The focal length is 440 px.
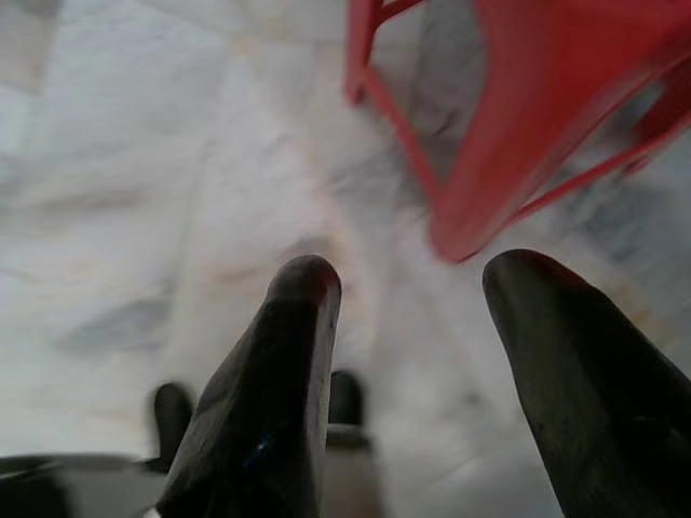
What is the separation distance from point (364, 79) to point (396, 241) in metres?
0.228

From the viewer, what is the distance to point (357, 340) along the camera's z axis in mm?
632

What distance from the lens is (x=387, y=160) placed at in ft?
2.150

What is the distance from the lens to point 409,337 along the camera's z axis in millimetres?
623

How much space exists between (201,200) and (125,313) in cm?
20.7

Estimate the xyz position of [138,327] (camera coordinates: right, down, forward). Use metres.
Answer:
(-0.310, 0.107, 0.655)

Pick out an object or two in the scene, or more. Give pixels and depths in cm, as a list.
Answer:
- red stool (518, 118): 28.7 cm

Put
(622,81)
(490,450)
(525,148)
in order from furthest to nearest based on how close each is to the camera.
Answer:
(490,450) → (525,148) → (622,81)

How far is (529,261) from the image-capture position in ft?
0.300

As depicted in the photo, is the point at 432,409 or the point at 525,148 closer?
the point at 525,148

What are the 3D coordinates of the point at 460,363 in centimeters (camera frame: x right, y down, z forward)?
(16.4, 15.0, 61.1)

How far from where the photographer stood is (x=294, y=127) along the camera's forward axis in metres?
0.677

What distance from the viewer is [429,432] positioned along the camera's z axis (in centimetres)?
60.7

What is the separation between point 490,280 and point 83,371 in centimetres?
71.8

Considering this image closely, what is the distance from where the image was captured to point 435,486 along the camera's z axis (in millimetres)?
599

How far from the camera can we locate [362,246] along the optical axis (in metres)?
0.644

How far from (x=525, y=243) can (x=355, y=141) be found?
0.963 feet

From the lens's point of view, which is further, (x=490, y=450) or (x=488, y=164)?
(x=490, y=450)
